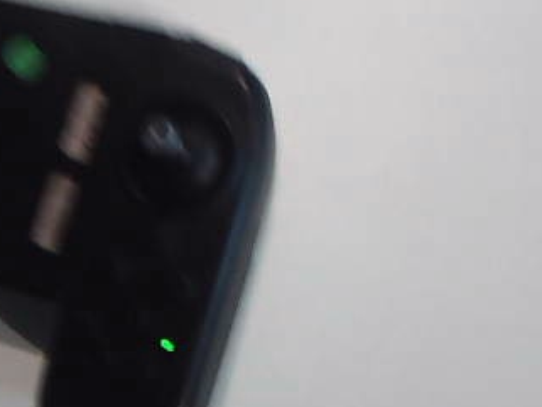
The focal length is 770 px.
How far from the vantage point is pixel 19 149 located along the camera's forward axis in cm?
20.1

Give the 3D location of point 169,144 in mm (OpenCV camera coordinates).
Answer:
(-25, -14, 186)

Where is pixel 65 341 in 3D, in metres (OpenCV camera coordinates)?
(-0.050, 0.034, 0.183)

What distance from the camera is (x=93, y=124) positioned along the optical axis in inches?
7.78

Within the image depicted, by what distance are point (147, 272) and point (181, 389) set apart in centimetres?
2.8

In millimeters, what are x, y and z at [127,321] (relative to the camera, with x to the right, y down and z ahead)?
(-34, 28, 180)

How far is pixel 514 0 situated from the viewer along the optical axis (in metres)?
0.215

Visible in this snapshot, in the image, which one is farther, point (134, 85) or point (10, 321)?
point (10, 321)

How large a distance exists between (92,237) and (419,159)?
3.61 inches

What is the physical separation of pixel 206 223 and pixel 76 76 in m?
0.057

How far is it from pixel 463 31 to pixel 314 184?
0.058 m

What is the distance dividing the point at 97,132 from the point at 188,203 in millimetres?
34

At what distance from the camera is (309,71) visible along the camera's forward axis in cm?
22.1

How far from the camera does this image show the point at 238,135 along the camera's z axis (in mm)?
182

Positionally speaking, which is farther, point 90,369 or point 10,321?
point 10,321

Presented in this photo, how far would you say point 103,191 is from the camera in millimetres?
194

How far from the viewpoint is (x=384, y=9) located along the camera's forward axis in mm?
219

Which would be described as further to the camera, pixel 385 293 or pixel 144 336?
pixel 385 293

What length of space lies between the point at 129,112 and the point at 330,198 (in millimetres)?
63

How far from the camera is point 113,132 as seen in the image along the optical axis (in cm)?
19.5

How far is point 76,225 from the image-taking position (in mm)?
194
